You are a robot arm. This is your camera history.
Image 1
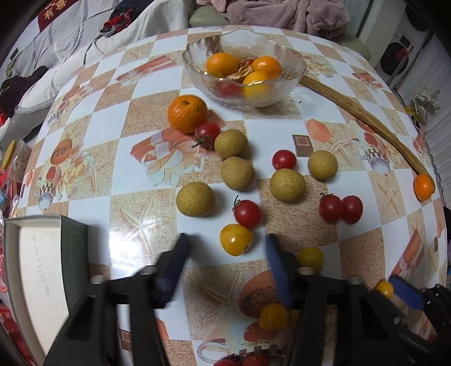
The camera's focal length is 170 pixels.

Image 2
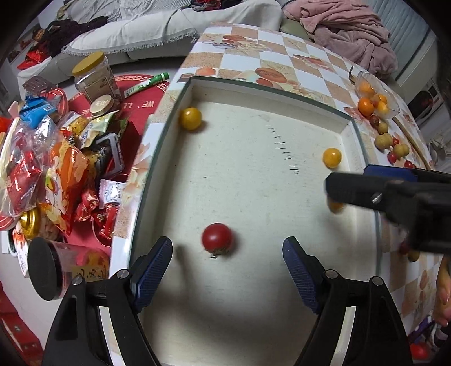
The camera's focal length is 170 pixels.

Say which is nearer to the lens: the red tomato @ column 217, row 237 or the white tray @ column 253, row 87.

The red tomato.

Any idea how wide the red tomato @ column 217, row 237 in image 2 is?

23 mm.

